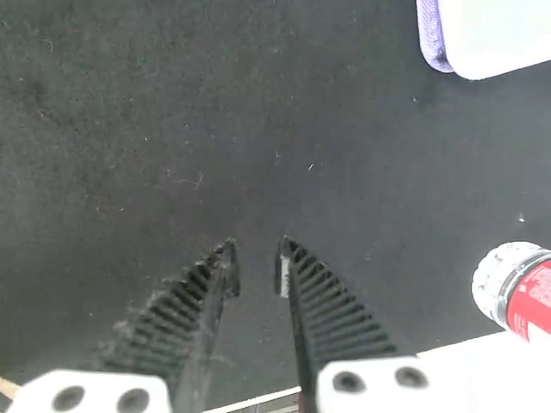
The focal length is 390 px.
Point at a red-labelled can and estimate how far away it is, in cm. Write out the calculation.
Location: (511, 279)
Edges: (511, 243), (511, 330)
Span in pixels = 330 - 243 = 87 px
Real span ≈ 6.0 cm
Depth = focal length · real span / span in pixels = 390 · 6.0 / 87 = 26.9 cm
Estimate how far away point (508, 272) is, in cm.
26.2
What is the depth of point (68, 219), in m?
0.205
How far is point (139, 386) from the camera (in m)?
0.073
